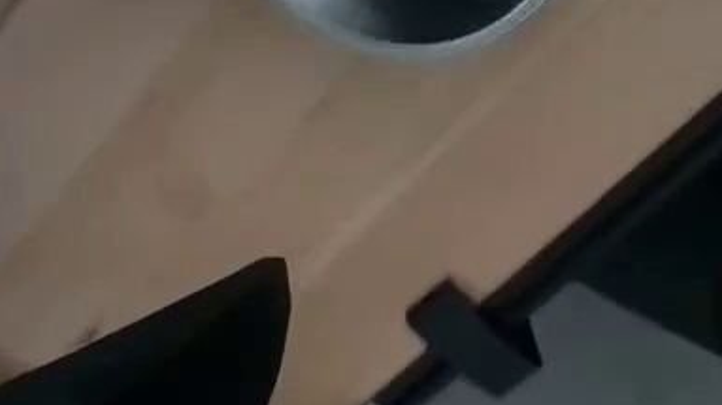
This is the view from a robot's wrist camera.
In this image, the depth of the point at [509, 110] is roughly 21.2 cm.
Seen from the camera, the point at [321, 249] lies at a depth of 24.2 cm.
The range from the camera to the point at [376, 334] is 25.6 cm.
The estimated depth of the point at [264, 162] from the camera is 22.9 cm.
The z-distance from the camera to the point at [377, 362] is 26.2 cm.
The point at [583, 311] lies at roughly 24.5 cm from the camera.
The 3D distance between the point at [583, 311] and the point at [377, 362] comes to 8.9 cm.
